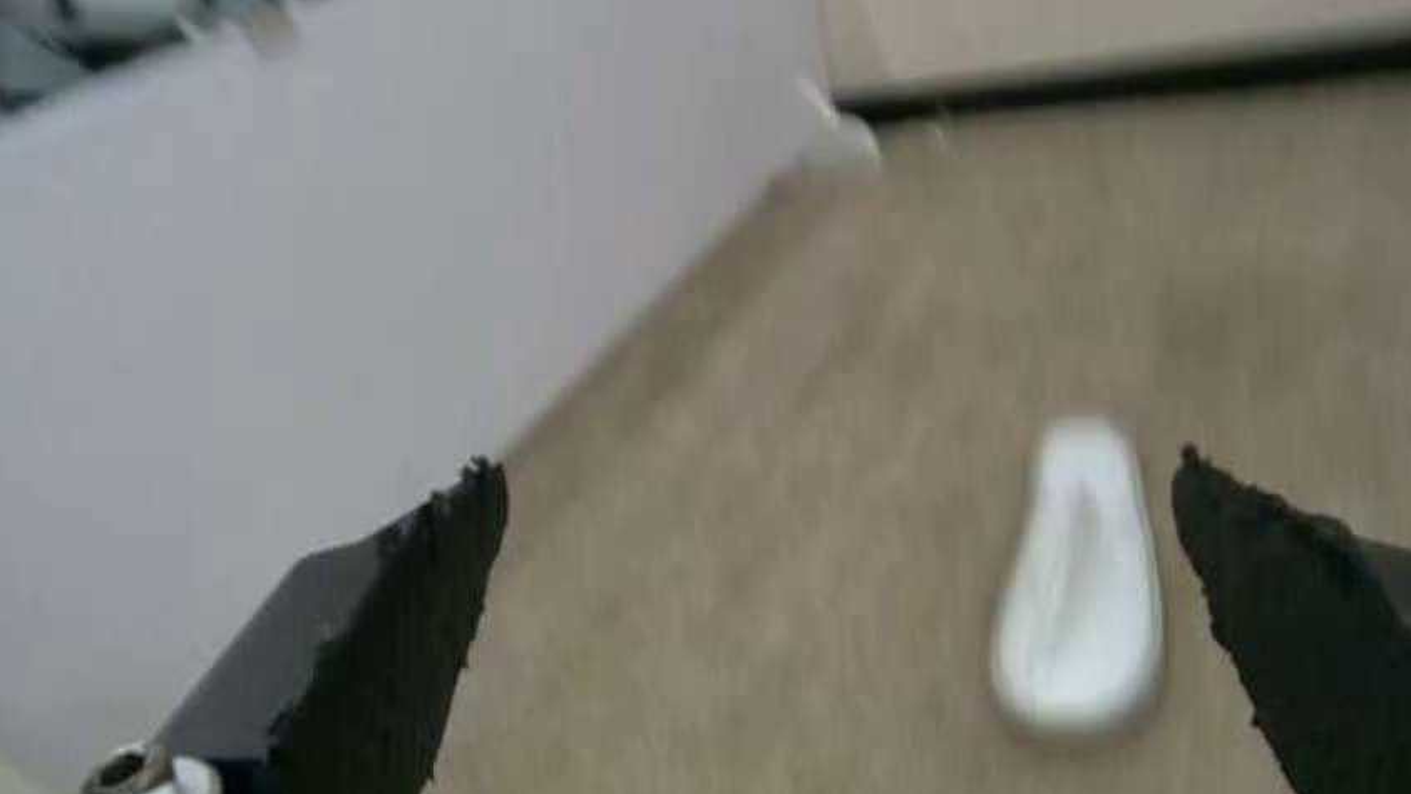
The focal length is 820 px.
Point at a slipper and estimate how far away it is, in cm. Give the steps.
Location: (1082, 580)
Endpoints: (1008, 577), (1159, 577)
Size in the image = 1159 - 1008 = 151 px
True size ≈ 10.2 cm
Depth = focal length * true size / size in the image = 820 * 10.2 / 151 = 55.4 cm
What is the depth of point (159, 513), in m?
0.702
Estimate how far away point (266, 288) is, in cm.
74.8
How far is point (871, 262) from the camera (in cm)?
107.2
